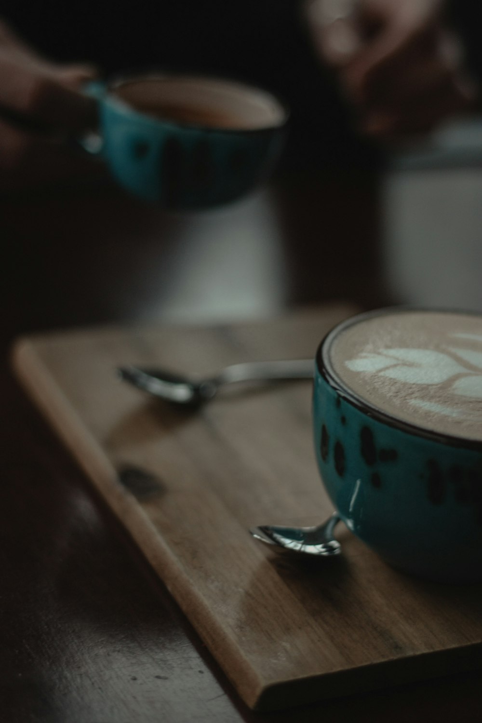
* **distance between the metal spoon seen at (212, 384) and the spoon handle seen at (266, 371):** 3.1 centimetres
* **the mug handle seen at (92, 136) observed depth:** 63.9 centimetres
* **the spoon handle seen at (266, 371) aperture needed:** 0.9 centimetres
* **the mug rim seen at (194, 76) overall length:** 9.9 centimetres
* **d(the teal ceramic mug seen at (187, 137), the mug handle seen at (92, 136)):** 7.7 centimetres
